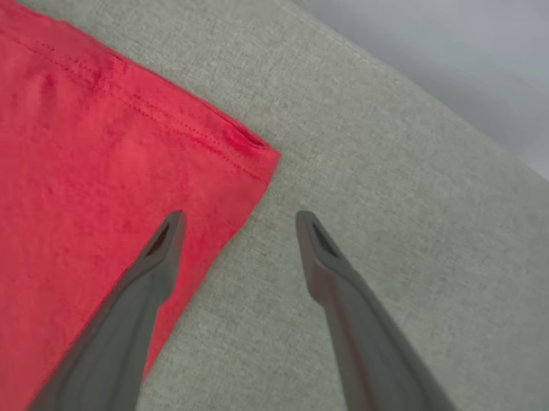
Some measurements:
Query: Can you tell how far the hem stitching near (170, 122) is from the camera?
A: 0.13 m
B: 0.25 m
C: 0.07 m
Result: A
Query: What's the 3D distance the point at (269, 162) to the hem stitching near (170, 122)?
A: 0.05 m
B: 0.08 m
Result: A
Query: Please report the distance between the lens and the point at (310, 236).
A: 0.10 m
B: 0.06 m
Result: A
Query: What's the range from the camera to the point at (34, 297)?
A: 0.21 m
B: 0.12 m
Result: B
